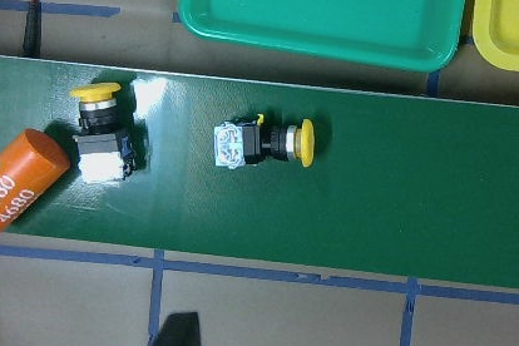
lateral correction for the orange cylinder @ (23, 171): left
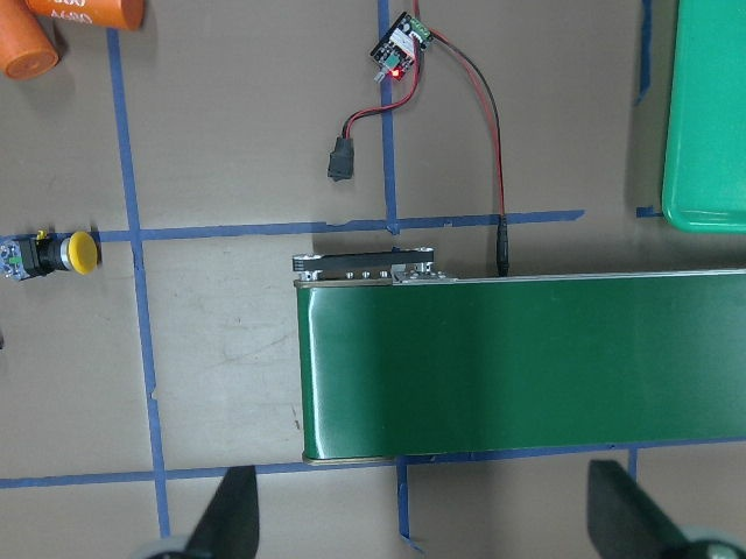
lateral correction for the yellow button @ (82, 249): left
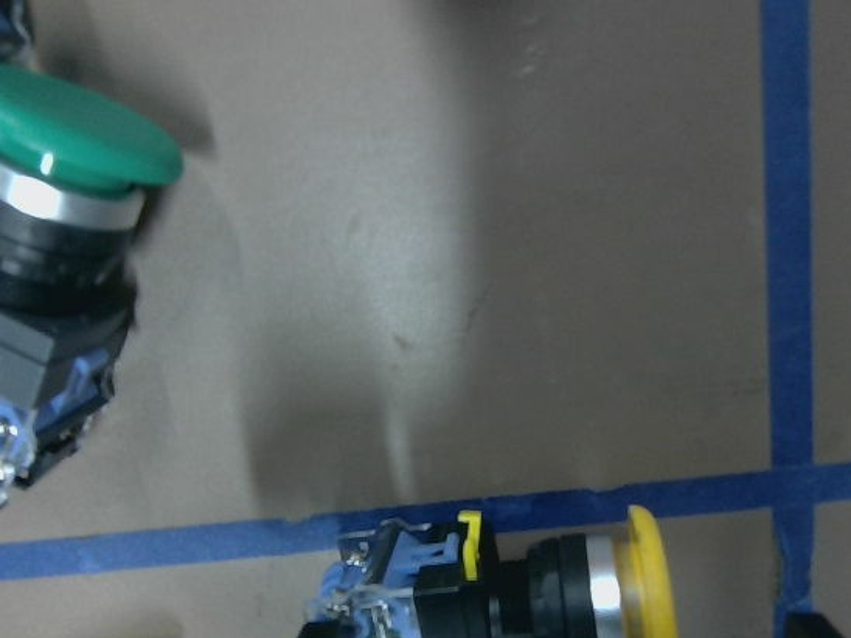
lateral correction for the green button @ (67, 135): left
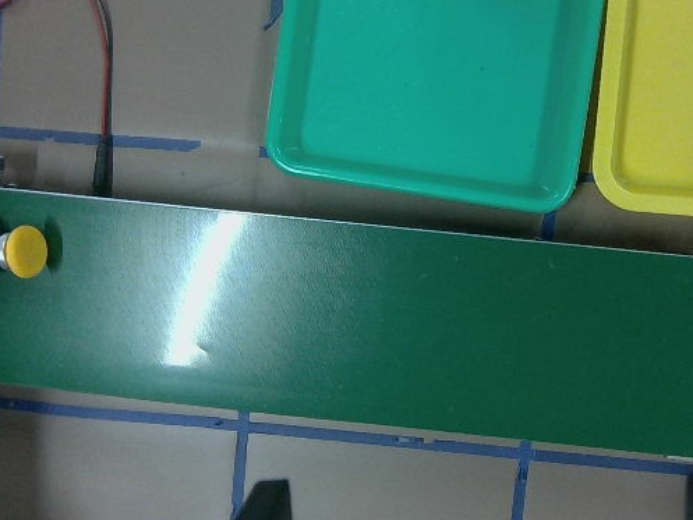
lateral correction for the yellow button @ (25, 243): left
